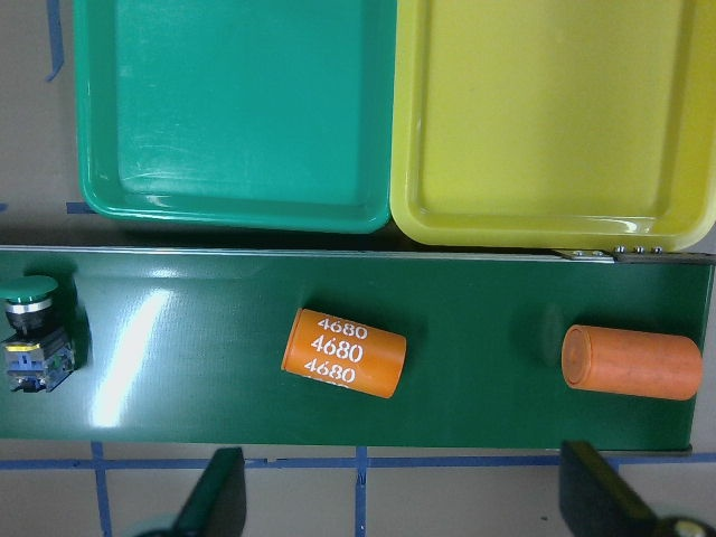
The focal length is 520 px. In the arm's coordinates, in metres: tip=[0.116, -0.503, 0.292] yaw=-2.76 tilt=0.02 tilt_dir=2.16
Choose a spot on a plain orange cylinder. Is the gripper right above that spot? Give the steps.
Plain orange cylinder: at (610, 360)
Spot straight below the gripper: (376, 308)
Gap right in the picture ≈ 0.161 m
Gap up in the picture ≈ -0.037 m
Picture right, in the arm's axes = (cos(yaw), sin(yaw)) = (cos(-2.76), sin(-2.76)) = (-0.928, -0.372)
Picture up, in the arm's axes = (-sin(yaw), cos(yaw)) = (0.372, -0.928)
Move = gap right × picture right + gap up × picture up = 0.161 × (-0.928, -0.372) + (-0.037) × (0.372, -0.928) = (-0.163, -0.026) m
Target = tip + move = (0.116, -0.503) + (-0.163, -0.026) = (-0.047, -0.529) m
Length of the move = √((-0.163)² + (-0.026)²) = 0.165 m
Lined up (within 0.02 m)? 0.165 ≥ 0.02, so no
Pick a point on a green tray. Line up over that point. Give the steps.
Green tray: at (232, 112)
Spot straight below the gripper: (376, 308)
Gap right in the picture ≈ -0.112 m
Gap up in the picture ≈ 0.154 m
Picture right, in the arm's axes = (cos(yaw), sin(yaw)) = (cos(-2.76), sin(-2.76)) = (-0.928, -0.372)
Picture up, in the arm's axes = (-sin(yaw), cos(yaw)) = (0.372, -0.928)
Move = gap right × picture right + gap up × picture up = -0.112 × (-0.928, -0.372) + 0.154 × (0.372, -0.928) = (0.161, -0.101) m
Target = tip + move = (0.116, -0.503) + (0.161, -0.101) = (0.277, -0.604) m
Length of the move = √(0.161² + (-0.101)²) = 0.190 m
Lined up before moving (within 0.02 m)? 0.190 ≥ 0.02, so no
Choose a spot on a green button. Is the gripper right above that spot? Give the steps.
Green button: at (26, 290)
Spot straight below the gripper: (376, 308)
Gap right in the picture ≈ -0.242 m
Gap up in the picture ≈ 0.024 m
Picture right, in the arm's axes = (cos(yaw), sin(yaw)) = (cos(-2.76), sin(-2.76)) = (-0.928, -0.372)
Picture up, in the arm's axes = (-sin(yaw), cos(yaw)) = (0.372, -0.928)
Move = gap right × picture right + gap up × picture up = -0.242 × (-0.928, -0.372) + 0.024 × (0.372, -0.928) = (0.234, 0.068) m
Target = tip + move = (0.116, -0.503) + (0.234, 0.068) = (0.350, -0.435) m
Length of the move = √(0.234² + 0.068²) = 0.244 m
Lined up (within 0.02 m)? 0.244 ≥ 0.02, so no
